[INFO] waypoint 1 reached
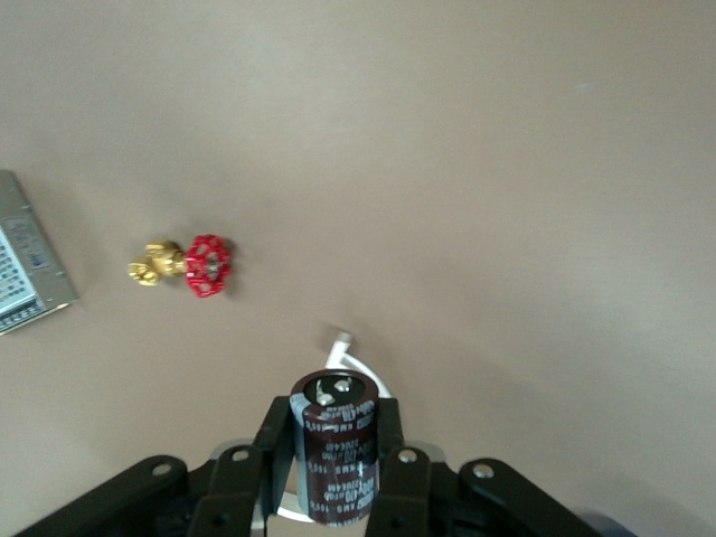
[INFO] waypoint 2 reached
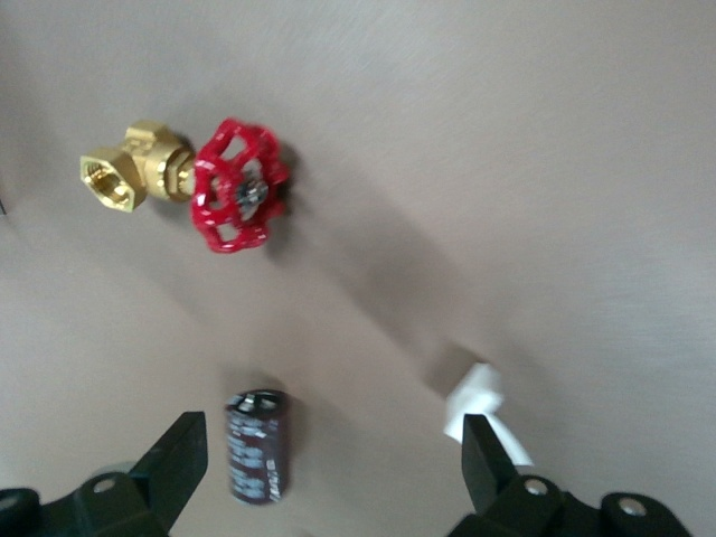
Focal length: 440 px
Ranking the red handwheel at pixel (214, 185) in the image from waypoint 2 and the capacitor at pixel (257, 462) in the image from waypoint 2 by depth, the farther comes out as the capacitor.
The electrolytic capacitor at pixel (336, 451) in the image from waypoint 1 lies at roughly 138 millimeters from the camera.
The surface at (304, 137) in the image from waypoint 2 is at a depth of 183 millimeters.
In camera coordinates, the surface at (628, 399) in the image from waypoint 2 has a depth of 182 millimeters.
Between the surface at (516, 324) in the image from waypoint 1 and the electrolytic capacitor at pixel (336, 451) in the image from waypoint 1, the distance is 256 millimeters.
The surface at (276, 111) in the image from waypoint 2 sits 182 millimeters from the camera.
